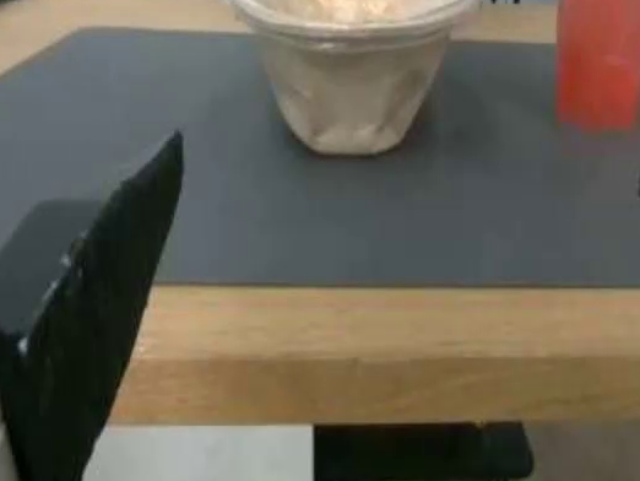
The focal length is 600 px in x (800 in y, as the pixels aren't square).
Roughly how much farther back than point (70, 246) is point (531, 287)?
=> 0.145 meters
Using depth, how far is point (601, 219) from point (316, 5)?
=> 0.234 meters
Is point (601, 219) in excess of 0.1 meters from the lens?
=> yes
